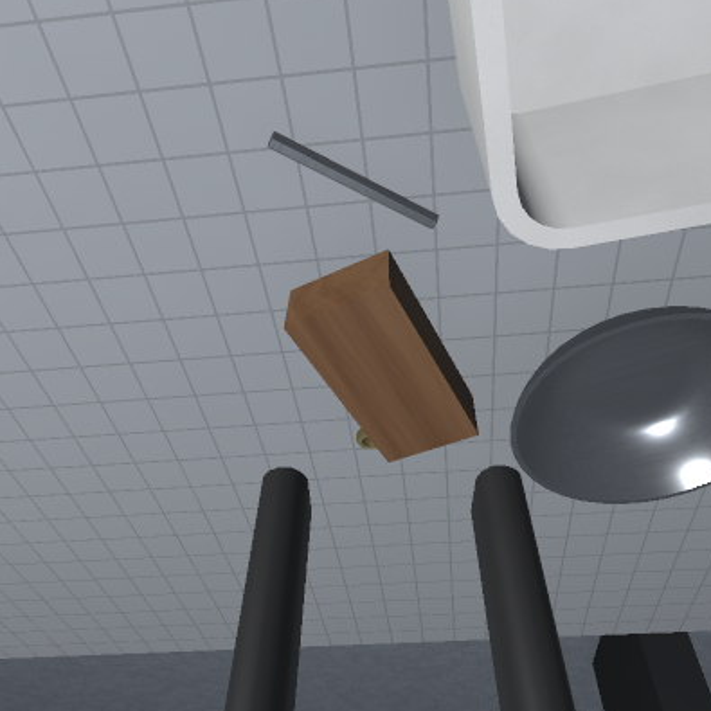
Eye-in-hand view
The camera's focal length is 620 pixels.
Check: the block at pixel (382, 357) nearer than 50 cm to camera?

yes

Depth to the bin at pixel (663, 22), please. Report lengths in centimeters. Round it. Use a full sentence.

The camera sees the bin at pixel (663, 22) at a depth of 20 cm.

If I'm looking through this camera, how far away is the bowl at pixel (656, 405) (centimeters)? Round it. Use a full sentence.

Along the camera's viewing axis, the bowl at pixel (656, 405) is 32 cm out.

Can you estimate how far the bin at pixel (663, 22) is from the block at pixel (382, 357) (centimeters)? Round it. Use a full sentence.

distance from the block at pixel (382, 357) to the bin at pixel (663, 22) is roughly 16 cm

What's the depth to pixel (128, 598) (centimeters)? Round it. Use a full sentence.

From the lens, pixel (128, 598) is about 49 cm away.

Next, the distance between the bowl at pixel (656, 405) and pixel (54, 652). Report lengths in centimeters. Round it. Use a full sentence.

Going straight from the bowl at pixel (656, 405) to pixel (54, 652) covers 54 cm.

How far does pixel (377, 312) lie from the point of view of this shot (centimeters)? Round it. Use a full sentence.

Seen from the camera, pixel (377, 312) lies at a depth of 26 cm.

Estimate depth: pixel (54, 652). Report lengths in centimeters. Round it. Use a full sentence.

From the lens, pixel (54, 652) is about 56 cm away.

